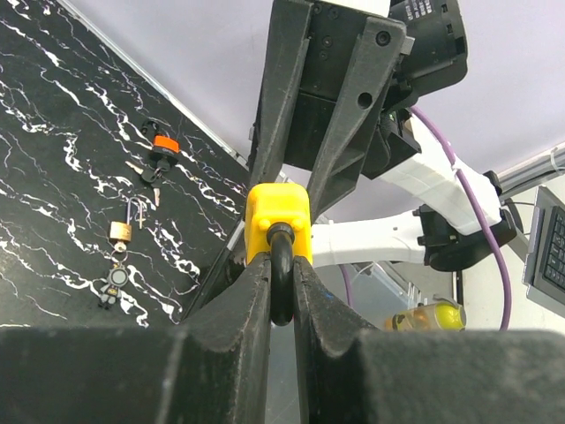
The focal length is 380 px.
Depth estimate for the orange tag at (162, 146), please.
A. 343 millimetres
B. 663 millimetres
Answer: B.
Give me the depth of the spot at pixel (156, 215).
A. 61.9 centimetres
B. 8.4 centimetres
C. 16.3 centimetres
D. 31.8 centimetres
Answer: A.
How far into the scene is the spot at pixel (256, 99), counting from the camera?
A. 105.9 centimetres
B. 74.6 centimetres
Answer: B.
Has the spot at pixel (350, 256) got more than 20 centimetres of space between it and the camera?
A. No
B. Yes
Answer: B.
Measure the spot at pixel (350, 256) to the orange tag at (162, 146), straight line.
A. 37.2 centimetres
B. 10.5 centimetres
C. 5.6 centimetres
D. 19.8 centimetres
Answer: A.
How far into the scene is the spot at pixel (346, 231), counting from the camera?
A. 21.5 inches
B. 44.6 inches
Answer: A.
